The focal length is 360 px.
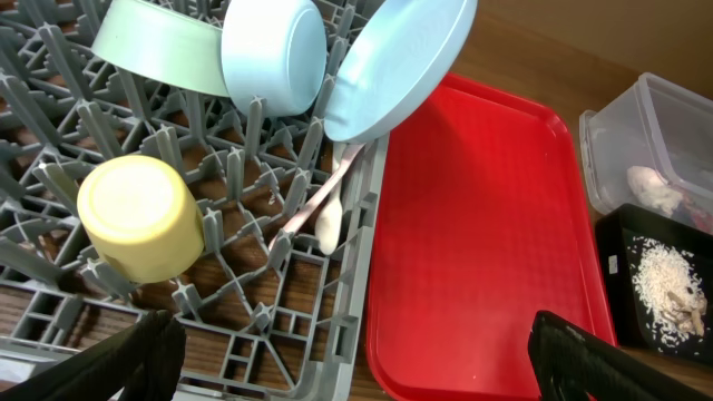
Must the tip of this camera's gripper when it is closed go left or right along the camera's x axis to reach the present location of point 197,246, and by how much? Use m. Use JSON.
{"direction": "left", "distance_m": 0.117}

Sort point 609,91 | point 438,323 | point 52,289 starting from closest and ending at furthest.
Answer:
1. point 52,289
2. point 438,323
3. point 609,91

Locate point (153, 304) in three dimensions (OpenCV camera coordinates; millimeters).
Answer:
(-164, 83, 289)

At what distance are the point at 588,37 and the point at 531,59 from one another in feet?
0.47

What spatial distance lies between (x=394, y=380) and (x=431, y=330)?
61 mm

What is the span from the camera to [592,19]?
2.033 ft

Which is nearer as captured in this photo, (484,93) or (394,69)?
(394,69)

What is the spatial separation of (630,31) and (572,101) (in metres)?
0.19

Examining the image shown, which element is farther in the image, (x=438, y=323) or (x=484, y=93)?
(x=484, y=93)

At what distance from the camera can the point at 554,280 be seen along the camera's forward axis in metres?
0.43

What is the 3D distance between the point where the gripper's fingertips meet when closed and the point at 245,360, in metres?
0.23

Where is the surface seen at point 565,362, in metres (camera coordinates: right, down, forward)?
(0.046, 0.036, 0.079)

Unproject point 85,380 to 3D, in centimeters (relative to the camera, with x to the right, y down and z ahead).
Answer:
(-4.8, 3.1, 6.3)

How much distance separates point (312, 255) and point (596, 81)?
2.052 ft

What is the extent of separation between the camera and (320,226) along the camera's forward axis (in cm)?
33.2

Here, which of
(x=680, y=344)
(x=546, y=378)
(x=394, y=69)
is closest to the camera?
(x=546, y=378)

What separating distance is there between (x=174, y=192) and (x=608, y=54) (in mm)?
800

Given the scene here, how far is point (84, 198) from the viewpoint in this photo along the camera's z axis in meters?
0.20

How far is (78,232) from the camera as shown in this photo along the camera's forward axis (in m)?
0.28

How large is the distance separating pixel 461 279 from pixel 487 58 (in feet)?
1.21

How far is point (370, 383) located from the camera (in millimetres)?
320

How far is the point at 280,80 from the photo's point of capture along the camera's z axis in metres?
0.29

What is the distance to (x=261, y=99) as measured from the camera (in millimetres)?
291

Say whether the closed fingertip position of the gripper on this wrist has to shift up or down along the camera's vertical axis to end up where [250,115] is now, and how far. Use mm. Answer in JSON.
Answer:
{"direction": "up", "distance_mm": 105}

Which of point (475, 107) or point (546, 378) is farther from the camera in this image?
point (475, 107)

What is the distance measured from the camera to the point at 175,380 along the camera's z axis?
0.302 feet

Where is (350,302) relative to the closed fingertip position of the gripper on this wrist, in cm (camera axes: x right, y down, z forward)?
(-0.4, 3.5, 15.2)
